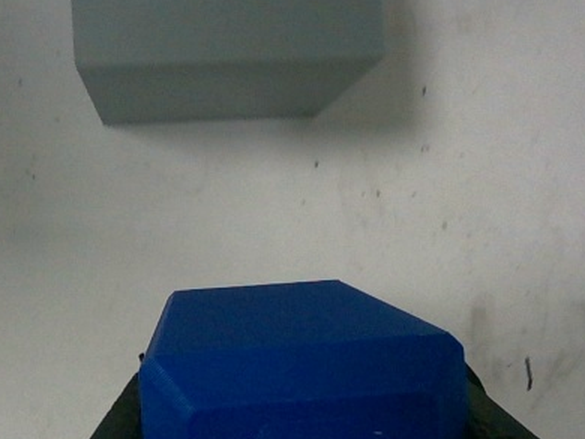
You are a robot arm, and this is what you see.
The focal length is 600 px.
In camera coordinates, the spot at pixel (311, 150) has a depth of twenty-six centimetres.
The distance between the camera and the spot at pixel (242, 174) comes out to twenty-five centimetres.
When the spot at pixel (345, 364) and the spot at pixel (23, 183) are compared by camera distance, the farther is the spot at pixel (23, 183).
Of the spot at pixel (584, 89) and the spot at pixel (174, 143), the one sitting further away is the spot at pixel (584, 89).
